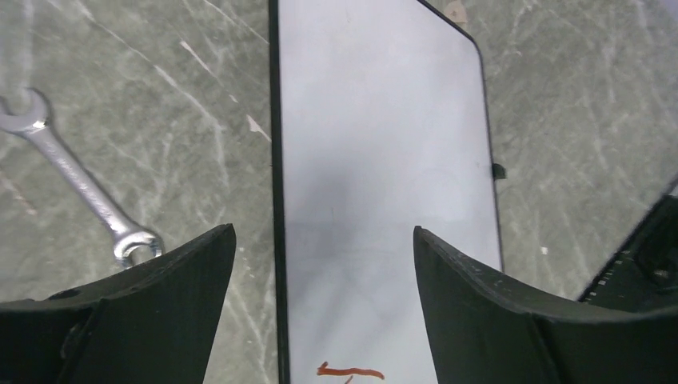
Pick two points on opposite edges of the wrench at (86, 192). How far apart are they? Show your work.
Physical span: about 17.6 cm
Opposite edges: (23, 114), (133, 249)
Span in the image = sqrt((133 - 23)^2 + (249 - 114)^2) = 174 px
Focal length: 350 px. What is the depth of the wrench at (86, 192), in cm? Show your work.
Distance = focal length * physical span / span in the image = 350 * 17.6 / 174 = 35.4 cm
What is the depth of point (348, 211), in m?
0.228
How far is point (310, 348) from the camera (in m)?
0.197
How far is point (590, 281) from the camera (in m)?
0.440
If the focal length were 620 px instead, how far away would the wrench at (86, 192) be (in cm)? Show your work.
Distance = focal length * physical span / span in the image = 620 * 17.6 / 174 = 62.7 cm
